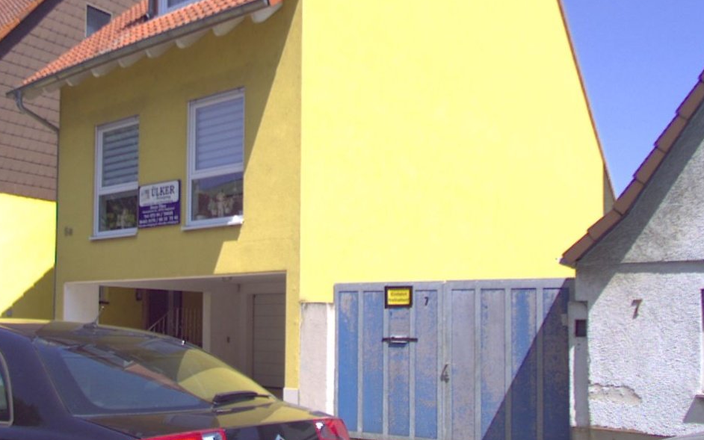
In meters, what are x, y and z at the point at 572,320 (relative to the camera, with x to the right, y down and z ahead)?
(2.36, 1.08, 8.65)

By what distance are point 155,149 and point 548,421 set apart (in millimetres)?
7057

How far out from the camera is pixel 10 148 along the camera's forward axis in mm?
15161

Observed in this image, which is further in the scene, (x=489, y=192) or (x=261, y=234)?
(x=489, y=192)

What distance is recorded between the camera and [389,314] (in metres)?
9.79

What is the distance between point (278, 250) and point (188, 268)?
174cm

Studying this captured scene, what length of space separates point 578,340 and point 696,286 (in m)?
1.25

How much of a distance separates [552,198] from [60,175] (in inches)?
454

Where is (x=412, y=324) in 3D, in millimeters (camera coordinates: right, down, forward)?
(734, 1280, 9582)

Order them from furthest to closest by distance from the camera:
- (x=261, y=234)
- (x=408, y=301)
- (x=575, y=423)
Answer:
1. (x=261, y=234)
2. (x=408, y=301)
3. (x=575, y=423)

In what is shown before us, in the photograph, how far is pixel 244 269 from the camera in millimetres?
10609

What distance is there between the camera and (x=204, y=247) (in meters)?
11.1

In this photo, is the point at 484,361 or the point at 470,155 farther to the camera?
the point at 470,155

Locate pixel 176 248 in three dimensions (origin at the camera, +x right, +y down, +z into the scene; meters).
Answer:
(-2.74, 0.41, 11.39)

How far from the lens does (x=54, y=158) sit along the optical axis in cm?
1608

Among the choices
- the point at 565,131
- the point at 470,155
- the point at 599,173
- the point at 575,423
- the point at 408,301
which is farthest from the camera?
the point at 599,173

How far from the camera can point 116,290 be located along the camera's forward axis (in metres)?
14.0

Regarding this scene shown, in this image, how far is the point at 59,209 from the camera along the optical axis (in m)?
16.1

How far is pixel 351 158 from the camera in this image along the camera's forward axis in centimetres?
1143

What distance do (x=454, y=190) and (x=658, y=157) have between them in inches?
251

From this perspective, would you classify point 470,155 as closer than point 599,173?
Yes

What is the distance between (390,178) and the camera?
12346 millimetres

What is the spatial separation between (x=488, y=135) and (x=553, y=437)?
8.03m
